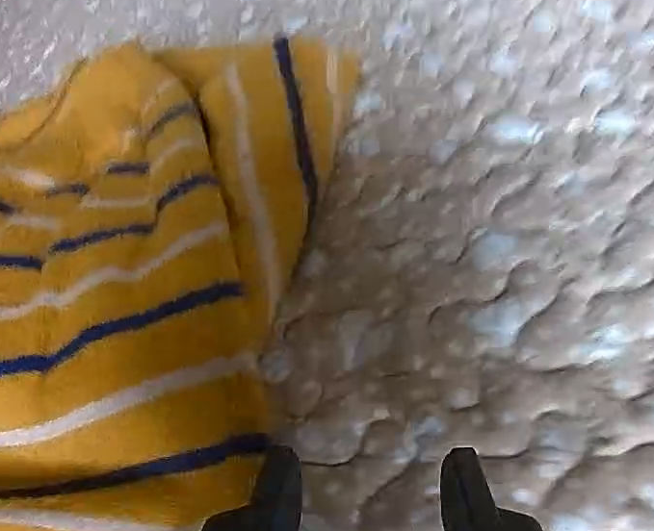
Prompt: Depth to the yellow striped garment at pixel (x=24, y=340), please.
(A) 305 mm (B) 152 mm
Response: B

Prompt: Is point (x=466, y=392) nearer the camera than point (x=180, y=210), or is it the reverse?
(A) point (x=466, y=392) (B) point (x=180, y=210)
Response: A

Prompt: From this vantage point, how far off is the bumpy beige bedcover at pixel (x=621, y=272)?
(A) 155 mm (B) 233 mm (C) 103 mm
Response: A

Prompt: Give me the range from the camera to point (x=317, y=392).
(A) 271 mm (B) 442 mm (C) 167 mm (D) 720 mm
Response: C

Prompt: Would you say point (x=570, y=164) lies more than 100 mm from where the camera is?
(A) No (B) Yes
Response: B

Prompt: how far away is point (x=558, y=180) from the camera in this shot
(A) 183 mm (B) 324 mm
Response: A

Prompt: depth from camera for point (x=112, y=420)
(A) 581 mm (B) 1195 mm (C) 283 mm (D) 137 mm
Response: D

